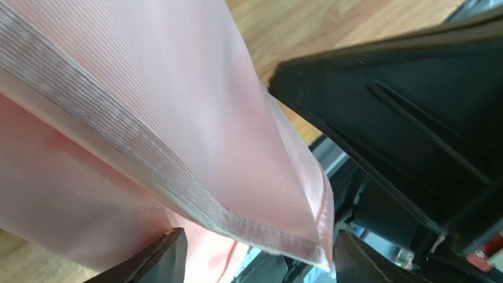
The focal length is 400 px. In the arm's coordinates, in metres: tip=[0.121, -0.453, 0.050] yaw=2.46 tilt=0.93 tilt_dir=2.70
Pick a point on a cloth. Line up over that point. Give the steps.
Cloth: at (72, 113)
Going straight down, the gripper lands at: (183, 195)
Error right in the picture ≈ -0.047 m
Error up in the picture ≈ 0.067 m
Picture right, in the arm's axes = (cos(yaw), sin(yaw)) = (cos(2.46), sin(2.46)) = (-0.777, 0.630)
Picture up, in the arm's axes = (-sin(yaw), cos(yaw)) = (-0.630, -0.777)
Move = error right * picture right + error up * picture up = -0.047 * (-0.777, 0.630) + 0.067 * (-0.630, -0.777) = (-0.006, -0.082) m
New position = tip + move = (0.121, -0.453) + (-0.006, -0.082) = (0.115, -0.535) m
Length of the move = sqrt((-0.006)^2 + (-0.082)^2) = 0.082 m
Already lined up (within 0.02 m)? 0.082 >= 0.02, so no
